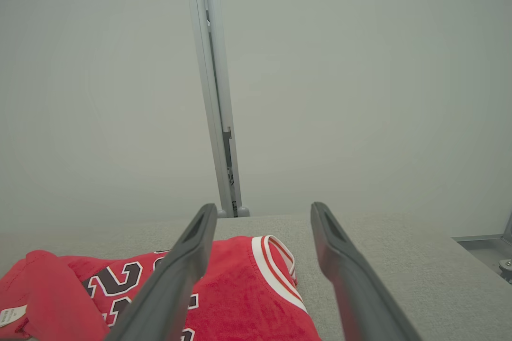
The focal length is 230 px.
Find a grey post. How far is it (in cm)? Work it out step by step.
Location: (216, 118)
Opposite edges: (205, 110), (231, 106)
Size in the image = sqrt((231 - 205)^2 + (110 - 106)^2) = 26 px
Actual size: about 7.2 cm
Distance from the camera = focal length * actual size / size in the image = 230 * 7.2 / 26 = 63.7 cm
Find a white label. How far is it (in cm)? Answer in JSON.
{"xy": [9, 316], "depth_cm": 23.7}
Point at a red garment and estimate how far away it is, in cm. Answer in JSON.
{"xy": [242, 293], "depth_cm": 21.4}
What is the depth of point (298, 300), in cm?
20.7
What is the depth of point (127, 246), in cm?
37.5
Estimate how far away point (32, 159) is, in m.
0.67
